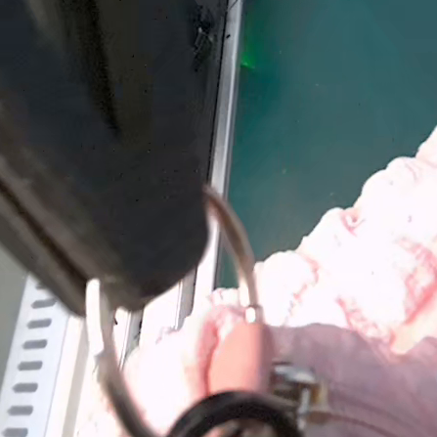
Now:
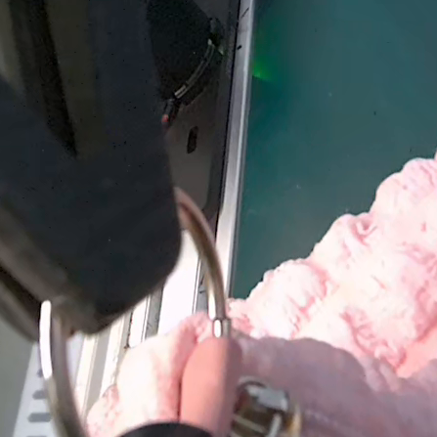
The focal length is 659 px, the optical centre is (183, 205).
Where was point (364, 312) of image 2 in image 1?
[355, 297]
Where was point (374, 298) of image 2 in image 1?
[365, 284]
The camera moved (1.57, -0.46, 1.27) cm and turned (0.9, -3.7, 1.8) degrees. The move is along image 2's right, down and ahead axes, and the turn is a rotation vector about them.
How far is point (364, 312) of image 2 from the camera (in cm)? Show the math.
Match in image 1: (355, 297)
Lens distortion: small, but non-square pixels can throw off triangulation
Depth ≈ 19.8 cm
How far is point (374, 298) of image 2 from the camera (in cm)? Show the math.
Match in image 1: (365, 284)
Lens distortion: small, but non-square pixels can throw off triangulation
Depth ≈ 19.7 cm
